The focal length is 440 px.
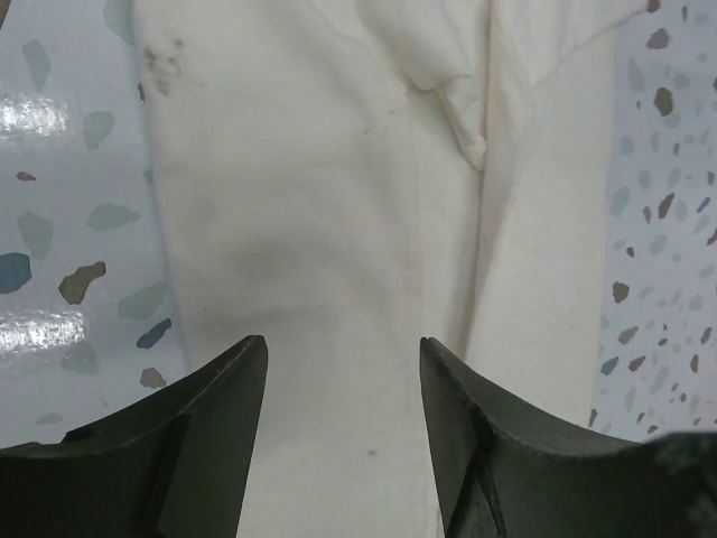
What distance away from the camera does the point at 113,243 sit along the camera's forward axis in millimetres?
166

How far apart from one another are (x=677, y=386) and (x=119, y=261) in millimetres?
421

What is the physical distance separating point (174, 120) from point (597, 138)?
236mm

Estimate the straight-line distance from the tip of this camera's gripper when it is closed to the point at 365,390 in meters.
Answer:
0.091

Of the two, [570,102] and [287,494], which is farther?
[570,102]

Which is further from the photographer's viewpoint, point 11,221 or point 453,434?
point 11,221

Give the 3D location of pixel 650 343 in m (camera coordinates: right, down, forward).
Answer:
(0.220, 0.055, 0.334)

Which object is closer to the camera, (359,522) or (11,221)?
(11,221)

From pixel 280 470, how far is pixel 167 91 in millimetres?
180

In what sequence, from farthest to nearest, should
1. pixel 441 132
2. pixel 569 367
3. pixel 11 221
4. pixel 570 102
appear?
pixel 569 367 > pixel 570 102 > pixel 441 132 > pixel 11 221

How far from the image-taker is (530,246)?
25.8 cm

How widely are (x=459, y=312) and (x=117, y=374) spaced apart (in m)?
0.170

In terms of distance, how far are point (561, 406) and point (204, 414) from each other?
282 mm

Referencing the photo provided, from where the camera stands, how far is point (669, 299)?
332 mm

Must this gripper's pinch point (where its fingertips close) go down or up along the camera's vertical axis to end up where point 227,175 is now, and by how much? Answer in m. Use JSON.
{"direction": "up", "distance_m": 0.064}

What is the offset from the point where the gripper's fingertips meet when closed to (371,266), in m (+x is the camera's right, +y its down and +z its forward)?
(0.011, -0.028, 0.068)

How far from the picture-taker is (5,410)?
163 mm

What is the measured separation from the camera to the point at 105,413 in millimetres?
178

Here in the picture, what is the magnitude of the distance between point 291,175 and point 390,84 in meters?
0.063

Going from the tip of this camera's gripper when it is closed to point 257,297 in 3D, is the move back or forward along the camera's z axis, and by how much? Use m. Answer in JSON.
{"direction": "forward", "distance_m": 0.046}

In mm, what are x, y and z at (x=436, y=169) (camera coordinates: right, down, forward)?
(35, -52, 220)

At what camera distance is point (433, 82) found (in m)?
0.206

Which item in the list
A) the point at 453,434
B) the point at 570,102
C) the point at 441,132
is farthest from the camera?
the point at 570,102

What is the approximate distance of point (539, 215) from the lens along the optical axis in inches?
10.04

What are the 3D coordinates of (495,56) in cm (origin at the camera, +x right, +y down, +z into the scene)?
(6.4, -10.7, 21.5)

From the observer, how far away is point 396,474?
25.2 centimetres

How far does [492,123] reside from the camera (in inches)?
8.79
